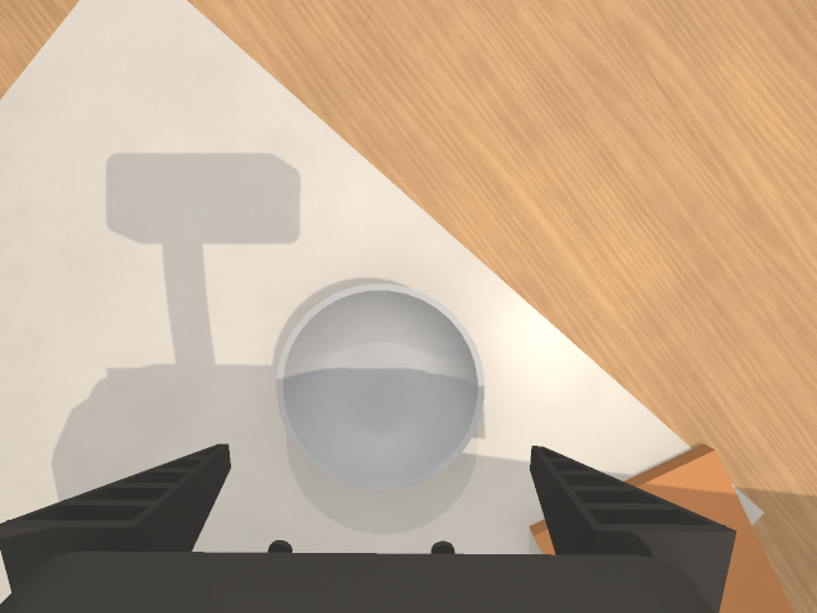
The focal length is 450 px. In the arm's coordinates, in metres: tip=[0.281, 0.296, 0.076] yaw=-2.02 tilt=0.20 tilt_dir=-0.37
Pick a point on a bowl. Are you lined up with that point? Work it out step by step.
Bowl: pixel (381, 387)
Where the gripper would land: (392, 402)
Error right in the picture ≈ -0.006 m
Error up in the picture ≈ 0.007 m
Picture right, in the arm's axes = (cos(yaw), sin(yaw)) = (cos(-2.02), sin(-2.02)) = (-0.434, -0.901)
Picture up, in the arm's axes = (-sin(yaw), cos(yaw)) = (0.901, -0.434)
Move = error right * picture right + error up * picture up = -0.006 * (-0.434, -0.901) + 0.007 * (0.901, -0.434) = (0.009, 0.002) m
Goal = tip + move = (0.281, 0.296) + (0.009, 0.002) = (0.290, 0.298) m
Distance to move = sqrt(0.009^2 + 0.002^2) = 0.009 m
Lined up (within 0.02 m)? 0.009 < 0.02, so yes
